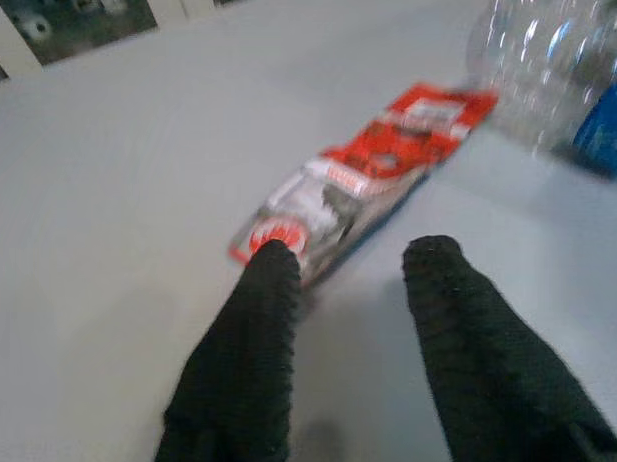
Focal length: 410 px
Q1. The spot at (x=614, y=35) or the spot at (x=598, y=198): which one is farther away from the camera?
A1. the spot at (x=614, y=35)

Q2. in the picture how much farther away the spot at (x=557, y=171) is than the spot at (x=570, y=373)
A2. 5.3 inches farther.

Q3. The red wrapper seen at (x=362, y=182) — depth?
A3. It's roughly 8.0 inches from the lens.

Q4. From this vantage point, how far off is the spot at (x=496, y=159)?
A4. 8.2 inches or so.

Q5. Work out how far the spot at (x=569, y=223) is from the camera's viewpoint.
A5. I'd say 6.8 inches.

